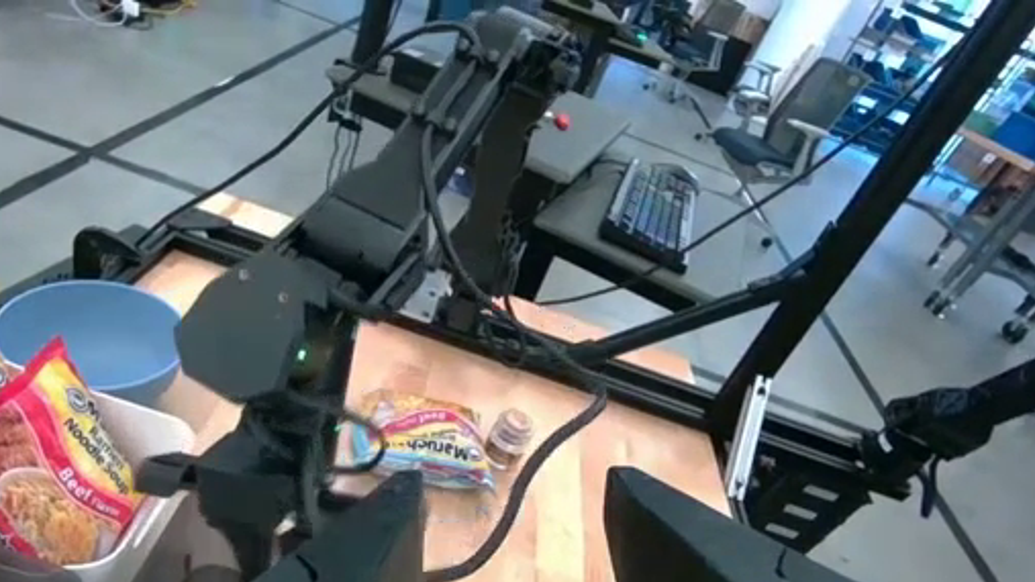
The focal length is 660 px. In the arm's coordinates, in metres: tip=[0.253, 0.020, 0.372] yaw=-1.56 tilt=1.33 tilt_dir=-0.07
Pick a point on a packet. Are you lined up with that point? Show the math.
Packet: pixel (31, 462)
Spot straight below the gripper: below the picture
Error right in the picture: about -0.200 m
Error up in the picture: about 0.231 m
Picture right, in the arm's axes = (cos(yaw), sin(yaw)) = (cos(-1.56), sin(-1.56)) = (0.011, -1.000)
Picture up, in the arm's axes = (-sin(yaw), cos(yaw)) = (1.000, 0.011)
Move = error right * picture right + error up * picture up = -0.200 * (0.011, -1.000) + 0.231 * (1.000, 0.011) = (0.229, 0.203) m
Goal = tip + move = (0.253, 0.020) + (0.229, 0.203) = (0.482, 0.223) m
Length of the move = sqrt(0.229^2 + 0.203^2) = 0.306 m
Lined up (within 0.02 m)? 0.306 >= 0.02, so no
